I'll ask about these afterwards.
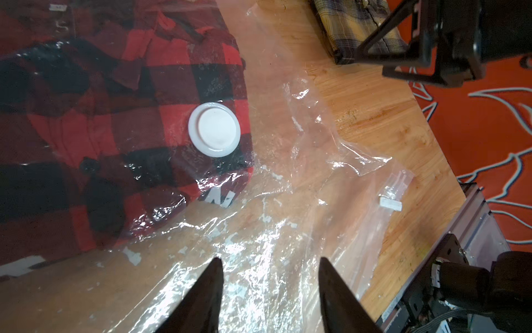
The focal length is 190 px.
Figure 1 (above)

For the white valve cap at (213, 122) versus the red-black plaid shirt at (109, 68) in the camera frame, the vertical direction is down.
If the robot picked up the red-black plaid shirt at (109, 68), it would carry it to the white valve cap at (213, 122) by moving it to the right in the frame.
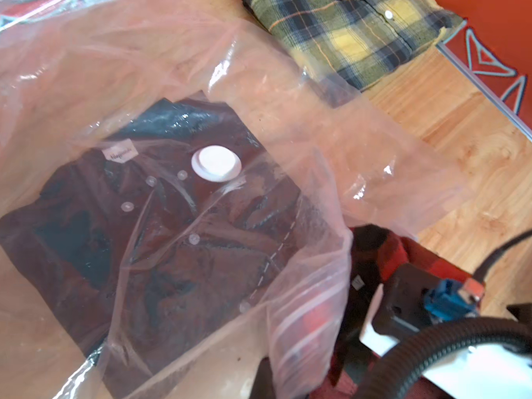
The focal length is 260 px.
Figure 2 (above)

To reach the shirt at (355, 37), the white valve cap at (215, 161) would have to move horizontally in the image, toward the right.
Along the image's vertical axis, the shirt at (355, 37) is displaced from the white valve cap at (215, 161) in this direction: up.
